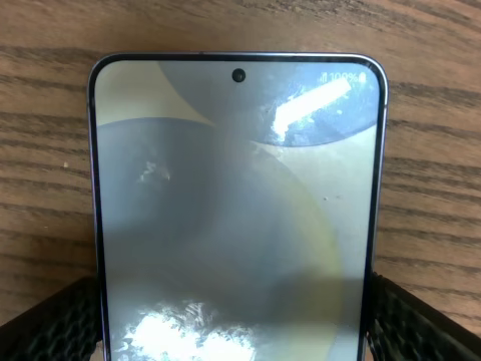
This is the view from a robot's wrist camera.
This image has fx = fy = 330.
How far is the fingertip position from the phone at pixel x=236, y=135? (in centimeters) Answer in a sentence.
The phone is located 4.7 cm from the end effector's fingertips.
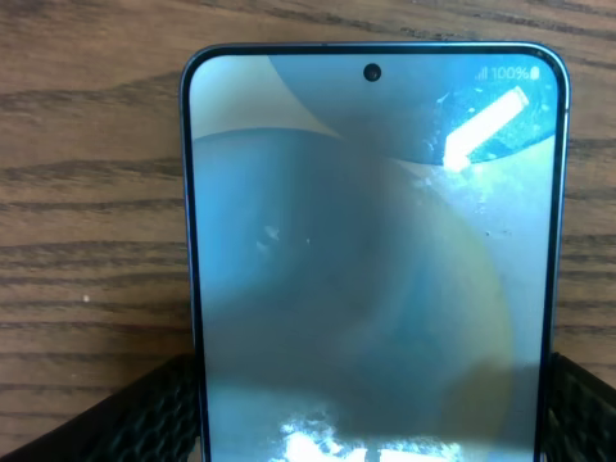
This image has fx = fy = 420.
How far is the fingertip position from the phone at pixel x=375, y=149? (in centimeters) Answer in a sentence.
The phone is located 5.2 cm from the end effector's fingertips.
